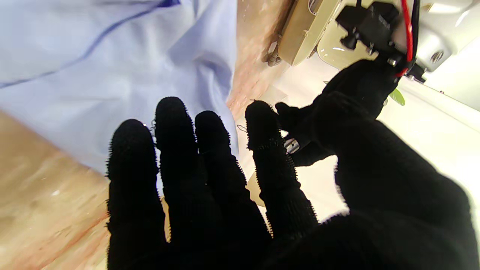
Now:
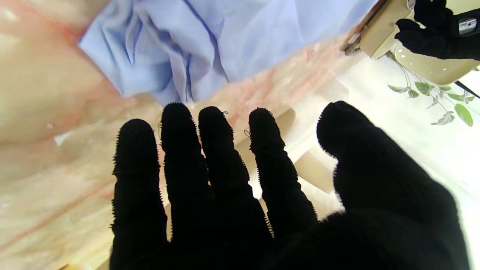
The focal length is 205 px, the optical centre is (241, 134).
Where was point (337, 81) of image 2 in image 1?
[275, 87]
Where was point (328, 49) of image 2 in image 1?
[244, 67]
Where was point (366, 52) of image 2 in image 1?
[286, 60]
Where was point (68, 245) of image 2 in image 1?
out of view
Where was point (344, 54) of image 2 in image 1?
[267, 65]
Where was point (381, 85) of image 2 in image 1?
[317, 84]
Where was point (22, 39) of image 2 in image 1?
out of view
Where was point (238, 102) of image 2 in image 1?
hidden
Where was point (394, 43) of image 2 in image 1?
[310, 47]
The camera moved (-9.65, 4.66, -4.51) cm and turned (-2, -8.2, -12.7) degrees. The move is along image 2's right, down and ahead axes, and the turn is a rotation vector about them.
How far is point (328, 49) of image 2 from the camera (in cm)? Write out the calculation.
In image 1: (244, 67)
Lens distortion: small
With the camera's turn undone = (244, 67) rotated by (2, 8.2, 12.7) degrees = (290, 63)
Parallax in x = 290 - 328 = -38 px
Pixels from centre = 290 - 241 = 49 px
Depth = (focal length · move right - pixels from centre · move ahead) / parallax = (205 · (-9.65) - 49 · (-4.51)) / (-38) = (-1978.25 - (-220.99)) / (-38) = -1757.26 / (-38) = 46.2 cm
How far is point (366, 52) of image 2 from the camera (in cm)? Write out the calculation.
In image 1: (286, 60)
Lens distortion: small
With the camera's turn undone = (286, 60) rotated by (2, 8.2, 12.7) degrees = (336, 64)
Parallax in x = 336 - 366 = -30 px
Pixels from centre = 336 - 241 = 95 px
Depth = (focal length · move right - pixels from centre · move ahead) / parallax = (205 · (-9.65) - 95 · (-4.51)) / (-30) = (-1978.25 - (-428.45)) / (-30) = -1549.8 / (-30) = 51.7 cm
